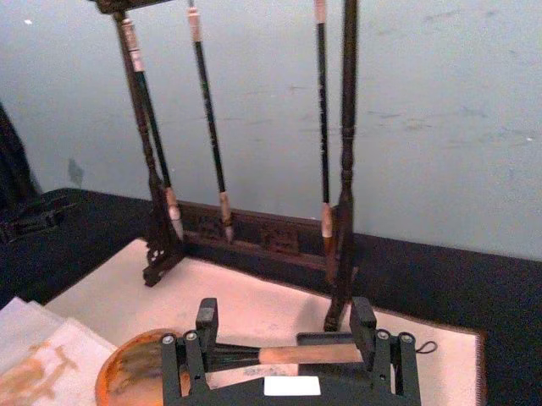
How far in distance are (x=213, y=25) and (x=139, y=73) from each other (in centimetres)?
18.1

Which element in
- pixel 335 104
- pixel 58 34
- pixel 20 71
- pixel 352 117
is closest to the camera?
pixel 352 117

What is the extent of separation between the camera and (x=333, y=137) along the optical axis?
0.475 m

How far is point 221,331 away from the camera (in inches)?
14.62

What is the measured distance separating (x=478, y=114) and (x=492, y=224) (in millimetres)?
145

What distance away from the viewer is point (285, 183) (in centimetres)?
54.9

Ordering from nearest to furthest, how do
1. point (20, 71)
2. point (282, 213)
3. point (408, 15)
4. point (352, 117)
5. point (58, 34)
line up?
point (352, 117)
point (408, 15)
point (282, 213)
point (58, 34)
point (20, 71)

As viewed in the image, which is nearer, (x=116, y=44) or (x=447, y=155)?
(x=447, y=155)

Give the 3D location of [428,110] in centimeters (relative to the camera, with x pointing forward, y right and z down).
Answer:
(40.3, 19.4, -11.3)

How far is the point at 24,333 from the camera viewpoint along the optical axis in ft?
1.260

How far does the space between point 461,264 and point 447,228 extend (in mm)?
54

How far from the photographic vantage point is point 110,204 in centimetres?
72.6

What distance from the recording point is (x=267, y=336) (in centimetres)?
35.7

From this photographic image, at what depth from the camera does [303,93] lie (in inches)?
18.32

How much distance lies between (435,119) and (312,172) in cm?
18.6

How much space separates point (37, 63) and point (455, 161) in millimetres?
817

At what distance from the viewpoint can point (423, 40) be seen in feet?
1.226

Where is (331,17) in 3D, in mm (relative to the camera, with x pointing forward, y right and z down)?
(406, 76, -228)

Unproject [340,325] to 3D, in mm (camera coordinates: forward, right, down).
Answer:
(356, 77, 131)

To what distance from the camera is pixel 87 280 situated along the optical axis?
48.1 cm

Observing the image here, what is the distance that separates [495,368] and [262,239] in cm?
25.5

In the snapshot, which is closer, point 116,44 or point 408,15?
point 408,15
